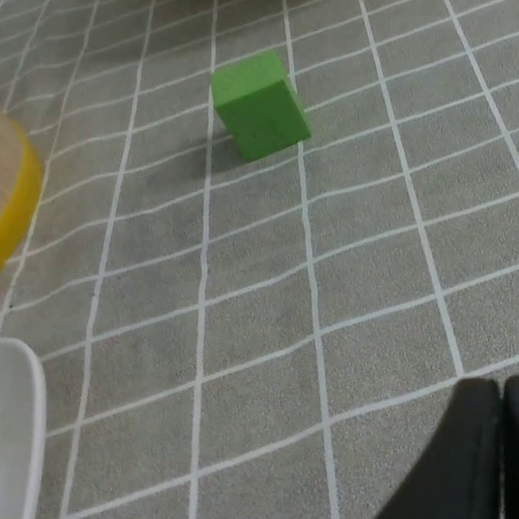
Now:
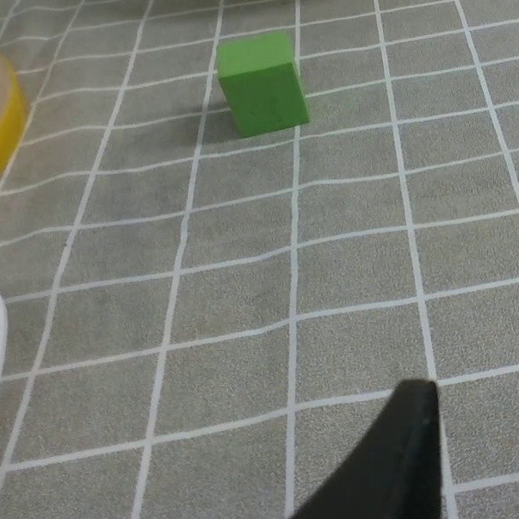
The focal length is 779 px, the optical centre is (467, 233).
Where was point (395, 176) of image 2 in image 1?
[400, 176]
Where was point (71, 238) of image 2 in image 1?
[97, 287]
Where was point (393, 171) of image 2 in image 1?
[398, 172]
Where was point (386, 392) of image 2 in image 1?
[419, 392]
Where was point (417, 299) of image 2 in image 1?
[436, 295]
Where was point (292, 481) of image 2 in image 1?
[335, 494]
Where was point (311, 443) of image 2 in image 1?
[349, 454]
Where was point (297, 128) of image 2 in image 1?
[300, 144]
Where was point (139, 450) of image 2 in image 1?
[186, 485]
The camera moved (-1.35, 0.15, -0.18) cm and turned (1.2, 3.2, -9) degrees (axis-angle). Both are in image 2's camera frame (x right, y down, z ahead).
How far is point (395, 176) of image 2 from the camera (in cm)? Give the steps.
Match in image 1: (400, 176)
Lens distortion: small
Corrected for the turn = (400, 176) rotated by (-1.2, -3.2, 9) degrees = (365, 179)
Parallax in x = 365 - 395 = -30 px
Pixels from centre = 365 - 467 = -102 px
Depth = (focal length × move right - pixels from centre × move ahead) / parallax = (779 × (-1.35) - (-102) × (-0.18)) / (-30) = (-1051.65 - 18.36) / (-30) = -1070.01 / (-30) = 35.7 cm
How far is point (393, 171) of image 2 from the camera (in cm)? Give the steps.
Match in image 1: (398, 172)
Lens distortion: small
Corrected for the turn = (398, 172) rotated by (-1.2, -3.2, 9) degrees = (363, 174)
Parallax in x = 363 - 393 = -30 px
Pixels from centre = 363 - 467 = -104 px
Depth = (focal length × move right - pixels from centre × move ahead) / parallax = (779 × (-1.35) - (-104) × (-0.18)) / (-30) = (-1051.65 - 18.72) / (-30) = -1070.37 / (-30) = 35.7 cm
